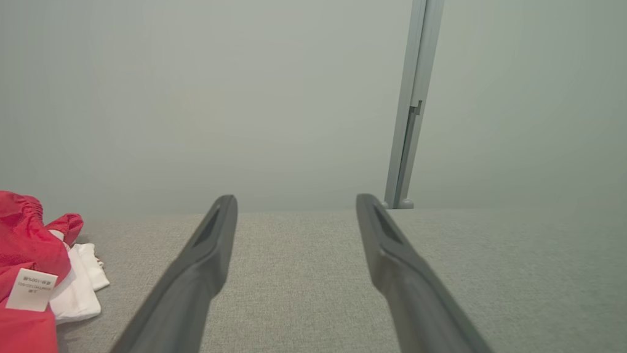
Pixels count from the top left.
From the camera, how far is pixel (375,122) in m?
The camera is 0.712 meters from pixel (375,122).
Where along the depth axis is pixel (346,126), counting from the camera in m?
Close to 0.705 meters.
Which sits further from the lens, pixel (569,102) or pixel (283,26)?
Pixel (569,102) is farther.
Depth reading at pixel (551,79) in m?
Close to 0.726 meters.
Checking: how far is pixel (583,54) from my camera right now in m?
0.711 meters or so.
What depth does the camera see pixel (192,301) at in m?
Roughly 0.068 meters from the viewpoint.
